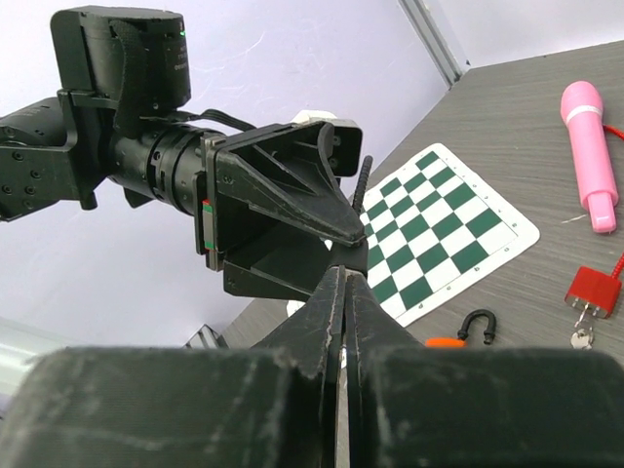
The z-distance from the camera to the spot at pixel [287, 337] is 0.088 m.
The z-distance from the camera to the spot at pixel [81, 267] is 0.699 m.
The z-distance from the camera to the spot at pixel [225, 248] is 0.241 m.
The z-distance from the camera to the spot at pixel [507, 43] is 0.738 m.
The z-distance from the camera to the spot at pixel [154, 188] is 0.282 m.
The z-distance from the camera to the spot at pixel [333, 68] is 0.798 m.
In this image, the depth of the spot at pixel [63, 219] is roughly 0.677 m.
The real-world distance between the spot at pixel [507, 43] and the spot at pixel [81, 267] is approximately 0.826 m.
